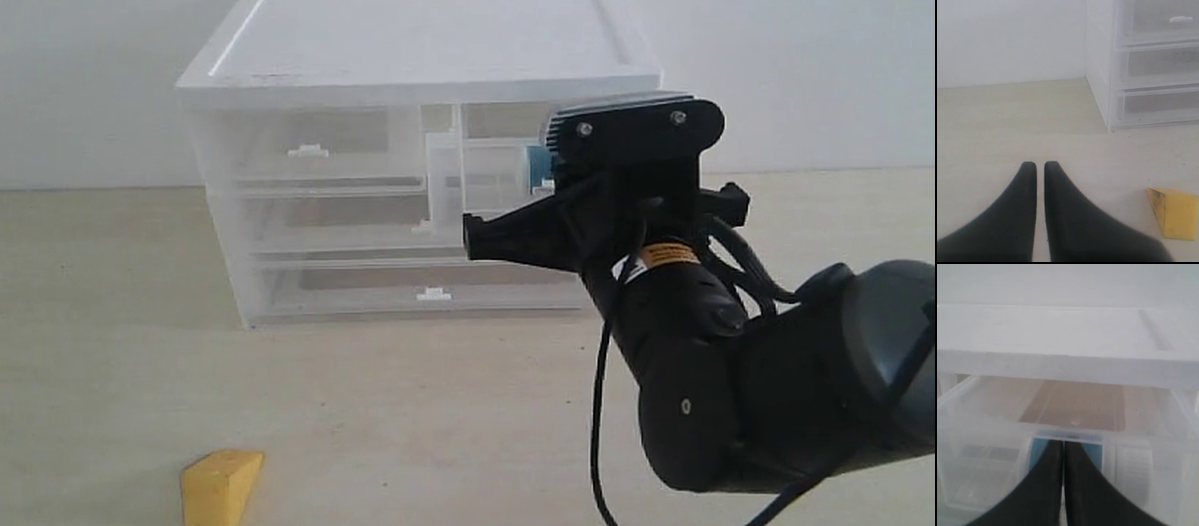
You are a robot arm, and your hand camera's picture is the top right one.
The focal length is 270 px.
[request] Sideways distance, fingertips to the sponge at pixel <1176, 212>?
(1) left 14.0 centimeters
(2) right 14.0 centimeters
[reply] (2)
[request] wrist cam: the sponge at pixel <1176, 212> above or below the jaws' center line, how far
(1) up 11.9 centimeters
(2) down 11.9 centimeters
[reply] (2)
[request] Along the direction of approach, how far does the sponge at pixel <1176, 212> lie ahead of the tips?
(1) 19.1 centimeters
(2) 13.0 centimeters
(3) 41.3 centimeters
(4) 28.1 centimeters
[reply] (2)
